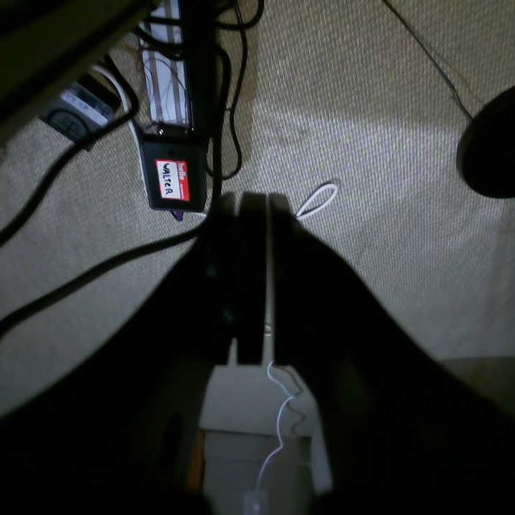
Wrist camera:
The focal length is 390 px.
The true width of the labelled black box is 105 millimeters.
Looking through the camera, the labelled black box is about 641 millimeters away.
